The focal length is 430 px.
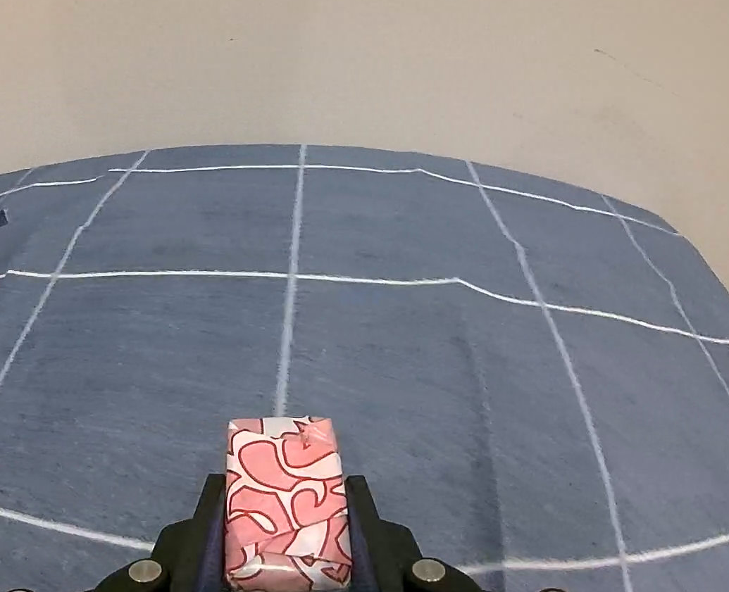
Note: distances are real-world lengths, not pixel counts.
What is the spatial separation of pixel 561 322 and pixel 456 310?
5.7cm

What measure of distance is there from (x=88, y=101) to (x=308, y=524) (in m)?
0.35

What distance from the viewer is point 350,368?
0.16 meters

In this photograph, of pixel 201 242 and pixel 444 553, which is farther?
pixel 201 242

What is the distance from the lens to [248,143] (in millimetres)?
318

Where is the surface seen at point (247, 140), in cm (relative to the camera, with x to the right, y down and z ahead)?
(-8.5, -12.4, 31.6)

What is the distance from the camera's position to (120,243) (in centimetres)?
20.7

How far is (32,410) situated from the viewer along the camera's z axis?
0.411 feet

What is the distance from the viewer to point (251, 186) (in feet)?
0.86

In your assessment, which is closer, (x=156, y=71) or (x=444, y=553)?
(x=444, y=553)

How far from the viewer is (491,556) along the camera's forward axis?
11.0 cm

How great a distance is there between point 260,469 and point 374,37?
292mm

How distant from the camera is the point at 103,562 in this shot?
9.0 cm

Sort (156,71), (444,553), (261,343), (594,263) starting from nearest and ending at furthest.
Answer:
(444,553) < (261,343) < (594,263) < (156,71)

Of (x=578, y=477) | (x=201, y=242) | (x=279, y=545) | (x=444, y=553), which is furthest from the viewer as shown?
(x=201, y=242)

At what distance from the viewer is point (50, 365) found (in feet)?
0.47

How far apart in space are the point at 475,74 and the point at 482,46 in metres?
0.02

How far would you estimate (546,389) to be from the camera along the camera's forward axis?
164 millimetres

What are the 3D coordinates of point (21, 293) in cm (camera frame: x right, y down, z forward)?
(-17.2, -1.0, 17.2)

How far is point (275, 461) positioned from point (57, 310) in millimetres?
141

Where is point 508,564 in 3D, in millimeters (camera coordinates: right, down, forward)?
(48, 77, 109)

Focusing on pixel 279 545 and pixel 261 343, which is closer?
pixel 279 545

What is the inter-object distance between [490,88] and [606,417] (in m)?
0.25
